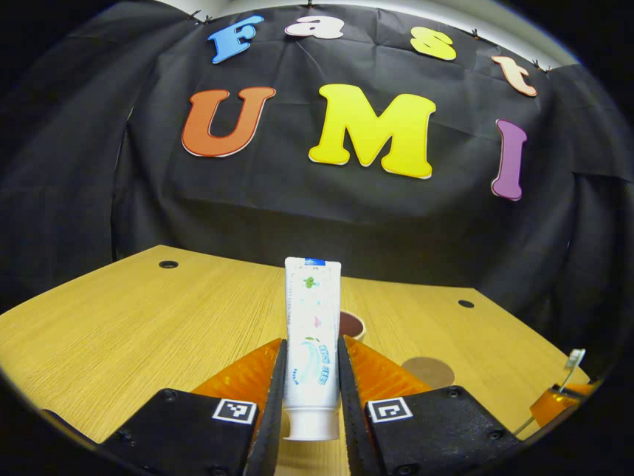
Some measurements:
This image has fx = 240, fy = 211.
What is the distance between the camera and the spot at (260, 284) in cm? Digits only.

48.3

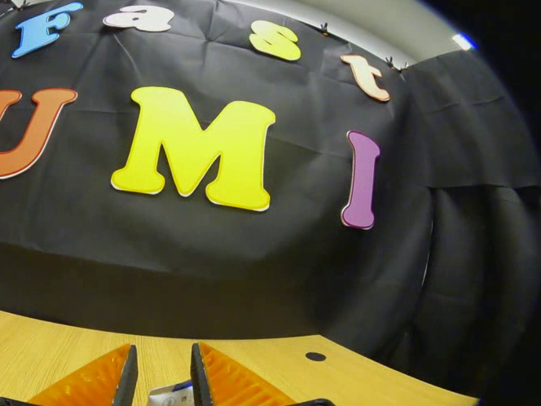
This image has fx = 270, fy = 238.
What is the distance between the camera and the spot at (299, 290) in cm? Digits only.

60.5

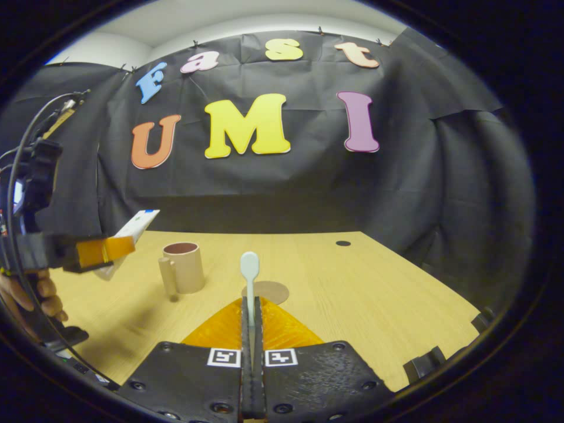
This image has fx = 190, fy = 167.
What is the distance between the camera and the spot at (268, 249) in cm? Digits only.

59.3

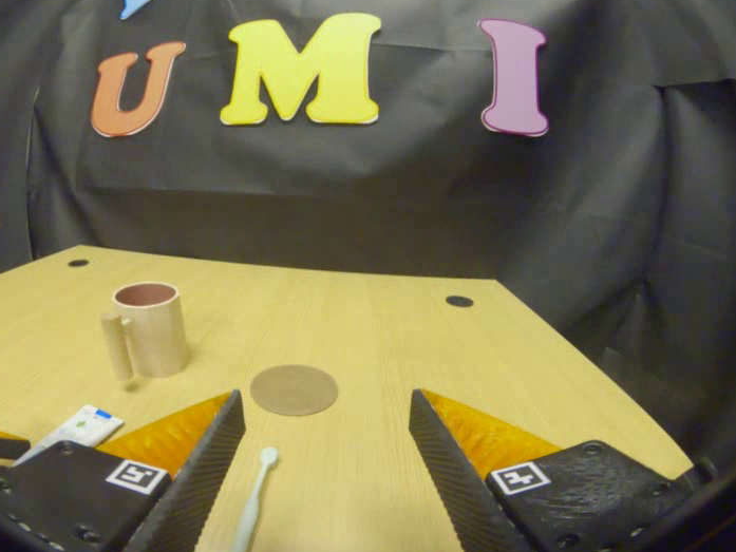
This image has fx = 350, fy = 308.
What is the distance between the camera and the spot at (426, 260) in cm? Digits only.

75.5

